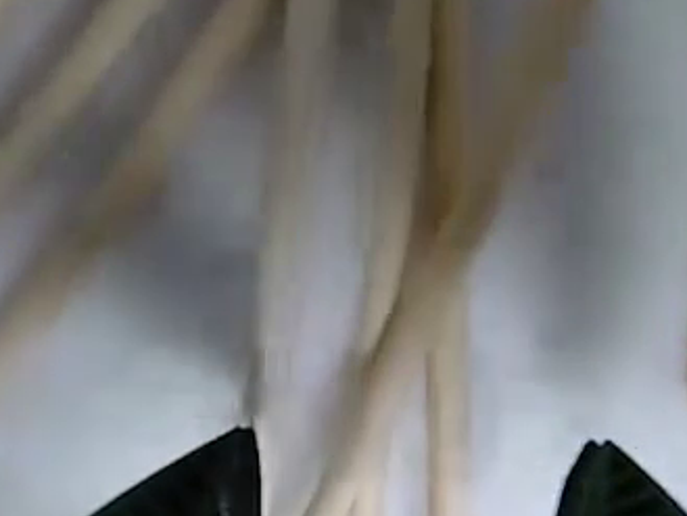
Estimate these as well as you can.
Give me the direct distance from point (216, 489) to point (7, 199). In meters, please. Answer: 0.046 m
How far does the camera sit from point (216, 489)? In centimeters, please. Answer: 11.1 cm
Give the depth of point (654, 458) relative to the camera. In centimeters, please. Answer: 13.5 cm
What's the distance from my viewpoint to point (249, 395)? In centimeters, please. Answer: 12.9 cm
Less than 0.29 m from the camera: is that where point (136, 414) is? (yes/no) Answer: yes
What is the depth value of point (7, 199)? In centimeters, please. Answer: 12.0 cm
